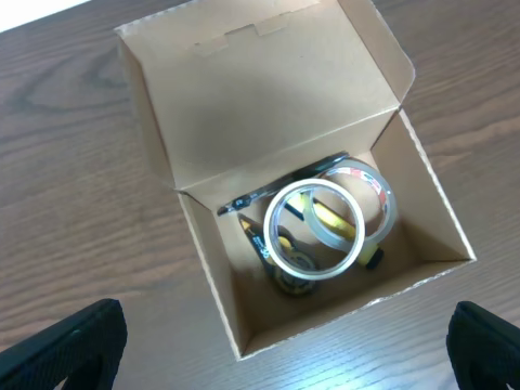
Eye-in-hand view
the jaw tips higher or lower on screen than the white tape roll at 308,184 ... lower
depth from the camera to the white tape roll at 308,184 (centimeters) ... 32
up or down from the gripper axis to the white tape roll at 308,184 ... down
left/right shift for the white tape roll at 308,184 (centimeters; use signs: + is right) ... +2
